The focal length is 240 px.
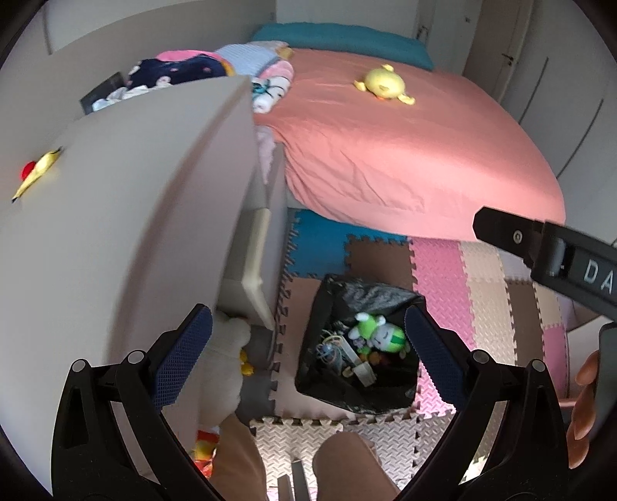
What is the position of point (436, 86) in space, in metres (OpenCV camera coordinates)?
(0.785, -0.989, 1.074)

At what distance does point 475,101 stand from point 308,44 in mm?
1225

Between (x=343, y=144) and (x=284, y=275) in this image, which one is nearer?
(x=343, y=144)

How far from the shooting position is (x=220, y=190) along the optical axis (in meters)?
0.275

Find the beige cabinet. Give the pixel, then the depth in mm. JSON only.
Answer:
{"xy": [135, 212], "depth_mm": 146}

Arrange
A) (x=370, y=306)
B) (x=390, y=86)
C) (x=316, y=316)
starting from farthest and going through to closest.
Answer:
(x=390, y=86)
(x=370, y=306)
(x=316, y=316)

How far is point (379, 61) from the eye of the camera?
1.243 metres

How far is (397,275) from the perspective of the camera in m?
0.939

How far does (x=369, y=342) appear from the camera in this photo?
0.742 meters

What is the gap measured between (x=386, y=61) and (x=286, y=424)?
2.131 meters

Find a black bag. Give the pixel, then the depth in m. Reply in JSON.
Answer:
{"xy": [370, 295], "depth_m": 0.677}

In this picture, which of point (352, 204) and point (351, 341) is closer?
point (351, 341)

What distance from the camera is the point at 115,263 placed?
124mm

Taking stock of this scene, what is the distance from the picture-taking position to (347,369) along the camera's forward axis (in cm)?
70.2

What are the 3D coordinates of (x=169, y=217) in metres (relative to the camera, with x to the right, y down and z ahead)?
(-0.112, -0.024, 0.168)

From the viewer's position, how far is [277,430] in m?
0.608

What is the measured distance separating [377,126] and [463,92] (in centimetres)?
111.4

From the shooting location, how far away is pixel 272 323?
773mm

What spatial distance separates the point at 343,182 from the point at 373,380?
672mm
